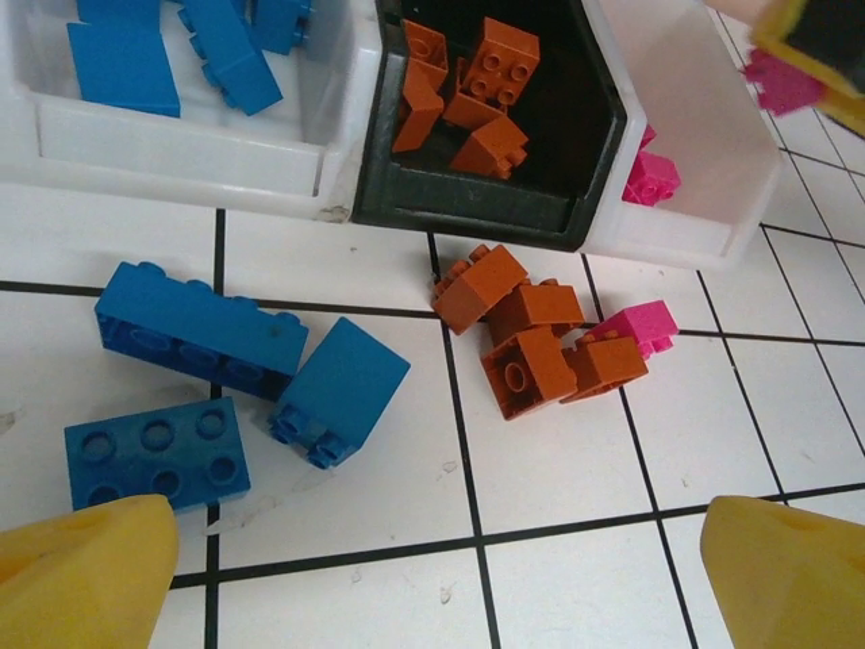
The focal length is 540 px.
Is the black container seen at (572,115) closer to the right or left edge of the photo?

right

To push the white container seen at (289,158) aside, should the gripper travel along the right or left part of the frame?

left

